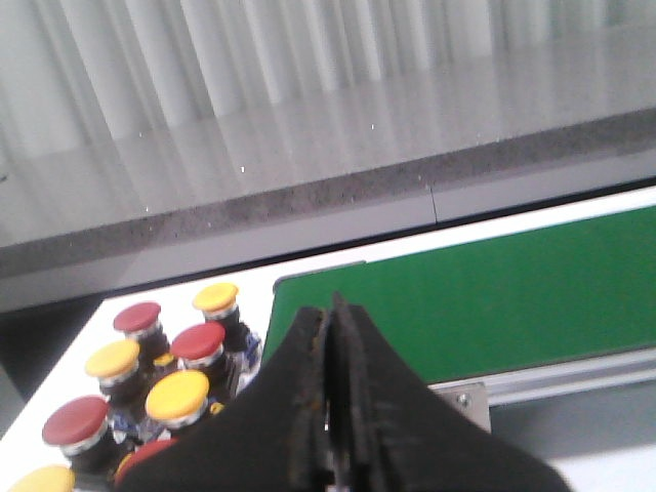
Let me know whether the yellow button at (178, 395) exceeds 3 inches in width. no
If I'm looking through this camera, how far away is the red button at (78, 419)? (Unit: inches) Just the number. 12.0
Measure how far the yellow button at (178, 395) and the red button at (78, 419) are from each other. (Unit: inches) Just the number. 2.4
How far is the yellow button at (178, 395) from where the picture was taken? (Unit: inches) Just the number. 12.0
